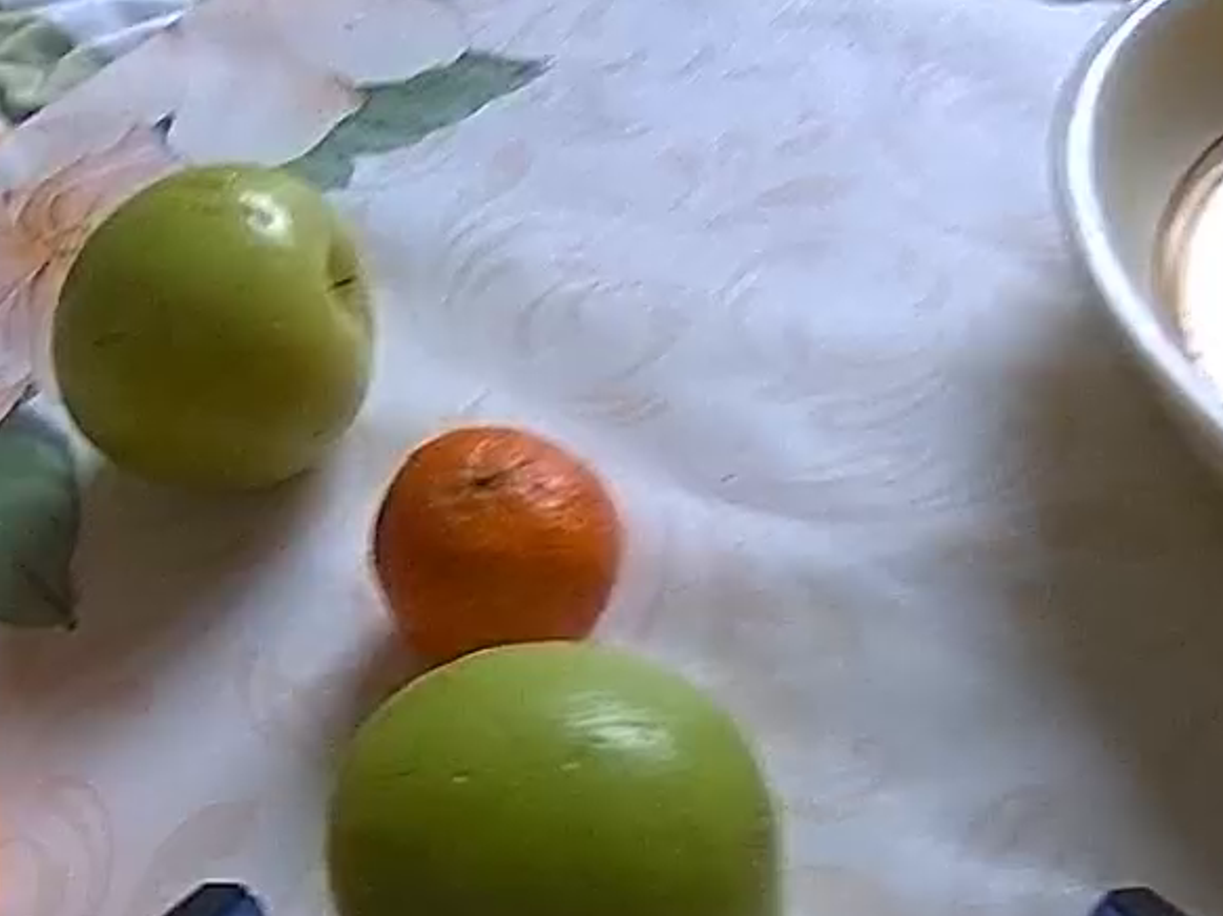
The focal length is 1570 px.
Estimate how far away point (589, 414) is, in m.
0.258
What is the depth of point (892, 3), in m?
0.340
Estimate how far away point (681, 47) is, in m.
0.335
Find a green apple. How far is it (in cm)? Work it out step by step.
Pixel: (219, 324)
Endpoints: (213, 167), (213, 488)
Size in pixels = 488 - 167 = 321 px
Real size ~ 5.1 cm
Depth = focal length * real size / size in pixels = 1570 * 5.1 / 321 = 24.9 cm
